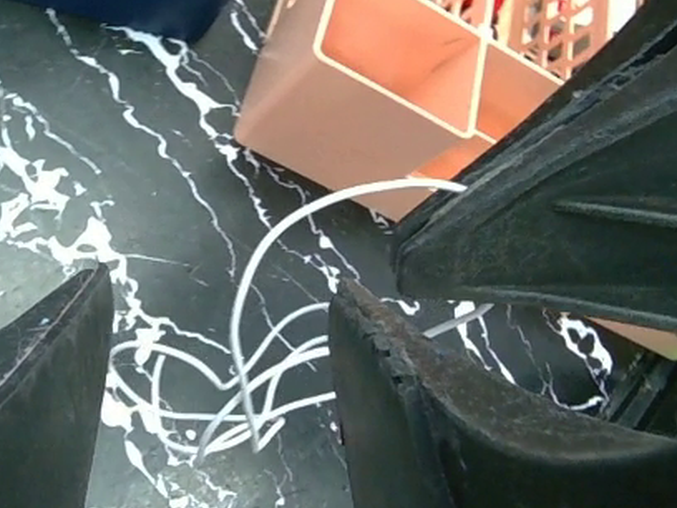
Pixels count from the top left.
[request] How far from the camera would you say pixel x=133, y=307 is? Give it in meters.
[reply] Roughly 0.318 m
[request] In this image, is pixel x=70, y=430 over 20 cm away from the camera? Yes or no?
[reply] No
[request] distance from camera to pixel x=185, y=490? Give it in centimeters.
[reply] Roughly 30.8 cm
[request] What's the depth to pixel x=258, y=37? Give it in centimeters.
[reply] Roughly 40.1 cm
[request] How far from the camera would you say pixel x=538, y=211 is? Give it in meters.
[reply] Roughly 0.153 m
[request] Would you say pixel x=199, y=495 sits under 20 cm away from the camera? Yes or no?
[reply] No
